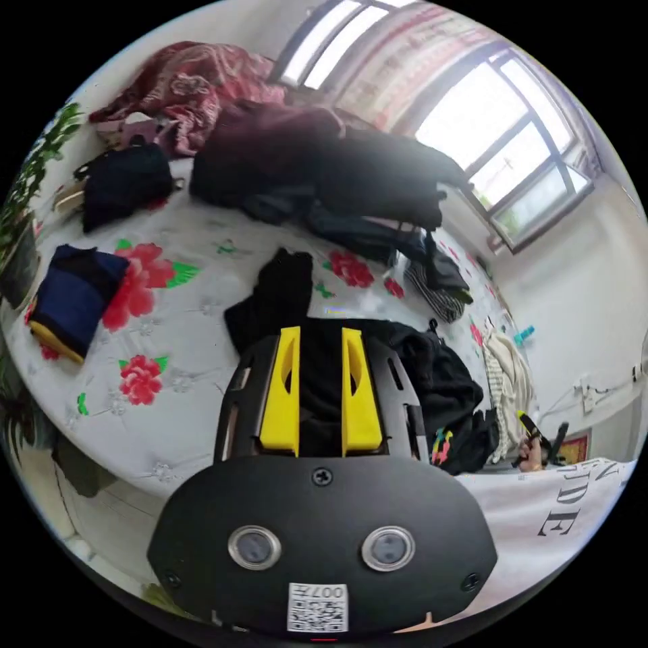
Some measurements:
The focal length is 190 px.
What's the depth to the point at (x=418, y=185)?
Roughly 15.6 inches

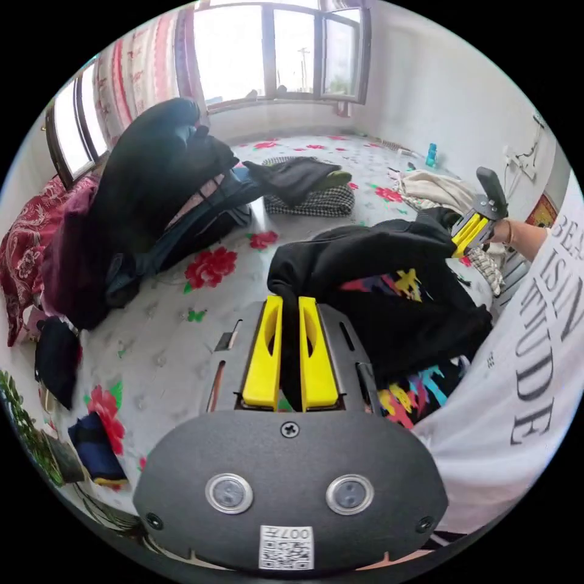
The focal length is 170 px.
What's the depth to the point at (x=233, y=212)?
Roughly 20.0 inches

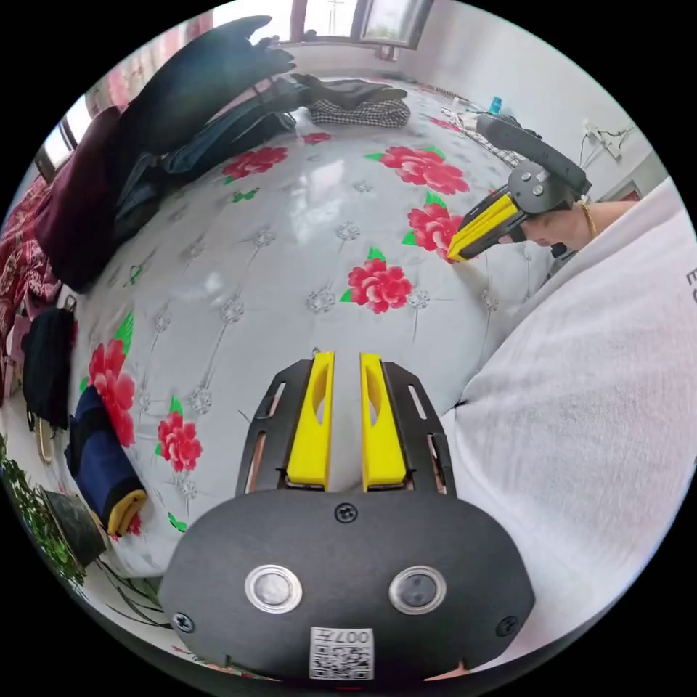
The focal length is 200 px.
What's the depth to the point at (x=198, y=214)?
Roughly 11.9 inches

